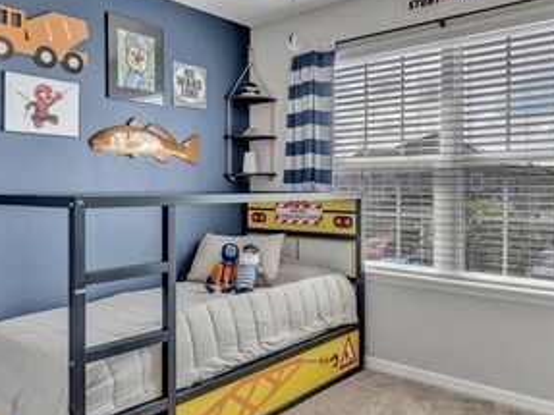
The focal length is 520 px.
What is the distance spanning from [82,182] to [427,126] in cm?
203

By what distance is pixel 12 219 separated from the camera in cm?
260

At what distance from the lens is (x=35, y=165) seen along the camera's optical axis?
8.83 ft

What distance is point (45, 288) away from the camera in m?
2.75

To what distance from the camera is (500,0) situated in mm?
2702

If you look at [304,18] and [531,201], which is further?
[304,18]

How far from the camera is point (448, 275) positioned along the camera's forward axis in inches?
118

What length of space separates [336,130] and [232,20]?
1.13m

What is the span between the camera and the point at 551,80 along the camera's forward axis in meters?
2.63

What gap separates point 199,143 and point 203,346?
1.70 metres

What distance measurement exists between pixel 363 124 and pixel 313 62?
0.53 m

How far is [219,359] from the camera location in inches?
90.0

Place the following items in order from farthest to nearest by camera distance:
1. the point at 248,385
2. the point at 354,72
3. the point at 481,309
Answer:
the point at 354,72
the point at 481,309
the point at 248,385

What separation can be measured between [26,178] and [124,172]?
600 mm

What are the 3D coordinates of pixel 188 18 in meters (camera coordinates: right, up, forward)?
(-0.60, 1.27, 3.44)

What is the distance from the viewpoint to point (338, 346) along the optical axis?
3.01 metres

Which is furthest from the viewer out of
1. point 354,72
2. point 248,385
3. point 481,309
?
point 354,72

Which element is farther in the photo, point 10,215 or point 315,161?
point 315,161

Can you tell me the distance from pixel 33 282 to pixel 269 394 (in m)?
1.35

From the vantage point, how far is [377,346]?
3.24m

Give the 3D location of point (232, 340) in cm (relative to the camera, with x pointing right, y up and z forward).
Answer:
(-20, -60, 236)

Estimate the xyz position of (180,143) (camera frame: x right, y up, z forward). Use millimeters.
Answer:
(-645, 427, 3426)

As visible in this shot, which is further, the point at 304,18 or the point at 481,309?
the point at 304,18
